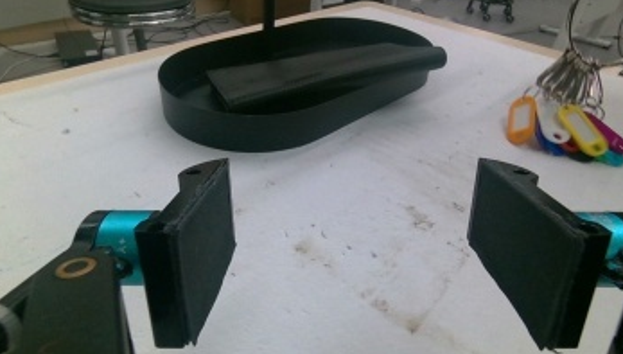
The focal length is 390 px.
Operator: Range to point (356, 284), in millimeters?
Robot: Around 195 millimeters.
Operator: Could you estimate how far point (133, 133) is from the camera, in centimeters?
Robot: It's about 29.6 centimeters away.
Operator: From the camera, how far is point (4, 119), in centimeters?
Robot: Its depth is about 30.1 centimeters.
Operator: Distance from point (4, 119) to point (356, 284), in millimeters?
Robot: roughly 295 millimeters
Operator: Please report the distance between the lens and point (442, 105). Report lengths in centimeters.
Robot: 37.0 centimeters.
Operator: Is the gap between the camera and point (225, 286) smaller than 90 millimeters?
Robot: Nope
